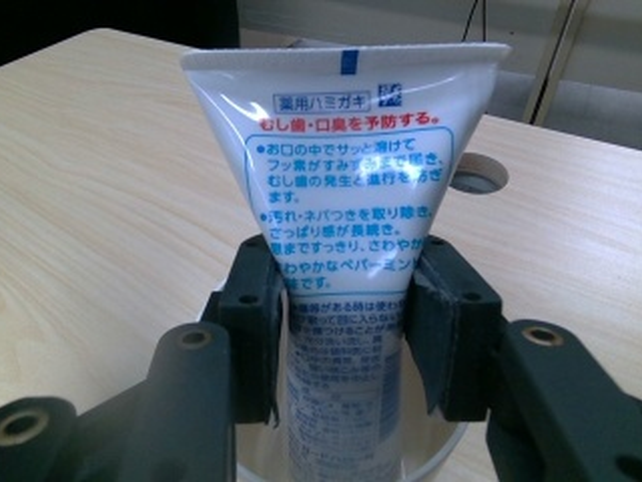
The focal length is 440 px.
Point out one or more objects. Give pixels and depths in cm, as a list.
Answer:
- tube (350, 159): 8.4 cm

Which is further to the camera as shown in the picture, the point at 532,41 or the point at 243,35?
the point at 243,35

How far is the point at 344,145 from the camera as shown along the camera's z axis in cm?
8.3

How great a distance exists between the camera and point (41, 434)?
0.172 feet

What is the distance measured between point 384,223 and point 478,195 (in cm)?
23.7

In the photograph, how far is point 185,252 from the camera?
276mm

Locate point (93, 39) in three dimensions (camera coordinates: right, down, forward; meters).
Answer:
(-0.294, -0.261, 0.547)

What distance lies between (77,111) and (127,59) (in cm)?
12.0

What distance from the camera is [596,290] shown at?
24.3cm

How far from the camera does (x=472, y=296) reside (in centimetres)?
7.7

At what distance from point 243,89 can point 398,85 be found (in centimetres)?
2.9

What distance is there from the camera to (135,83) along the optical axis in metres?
0.451

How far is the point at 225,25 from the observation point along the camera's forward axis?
121.2 centimetres

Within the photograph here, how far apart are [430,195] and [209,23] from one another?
49.80 inches

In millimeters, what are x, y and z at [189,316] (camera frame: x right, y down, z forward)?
(-73, 42, 241)

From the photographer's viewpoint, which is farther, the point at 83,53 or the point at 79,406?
the point at 83,53

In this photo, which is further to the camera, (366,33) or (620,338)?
(366,33)

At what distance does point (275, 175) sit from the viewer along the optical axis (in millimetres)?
85
